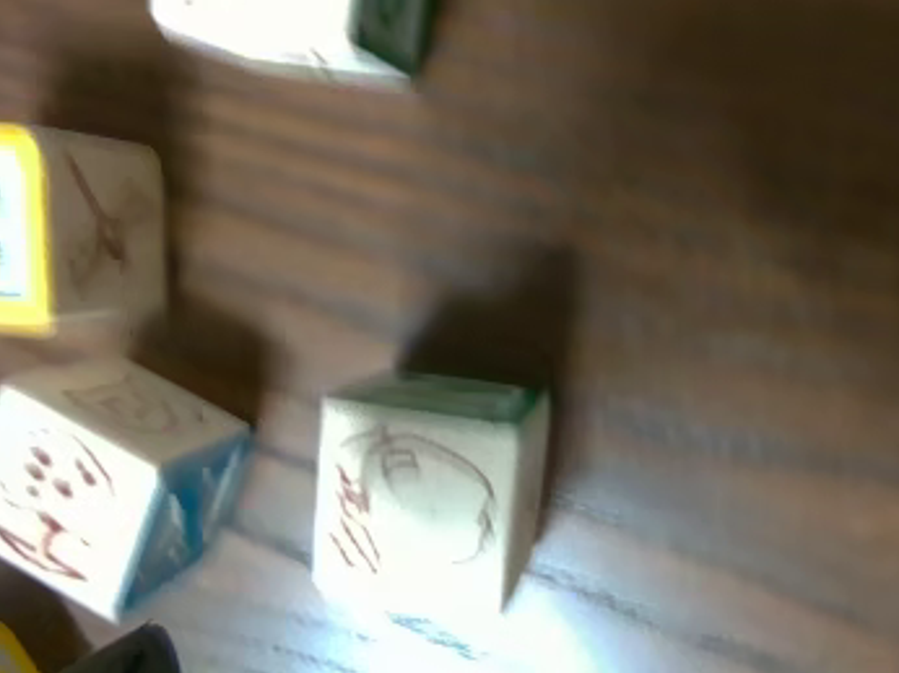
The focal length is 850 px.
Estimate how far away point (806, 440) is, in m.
0.140
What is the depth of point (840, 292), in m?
0.135
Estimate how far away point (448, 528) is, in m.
0.122
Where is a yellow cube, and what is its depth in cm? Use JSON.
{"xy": [24, 203], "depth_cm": 12.7}
